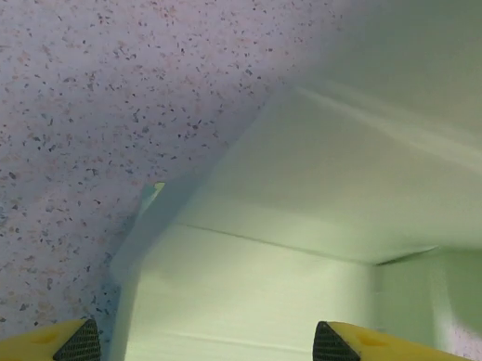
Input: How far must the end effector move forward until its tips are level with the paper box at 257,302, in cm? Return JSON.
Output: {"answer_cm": 7.9}
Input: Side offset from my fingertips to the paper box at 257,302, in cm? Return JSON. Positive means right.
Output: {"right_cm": 2.7}
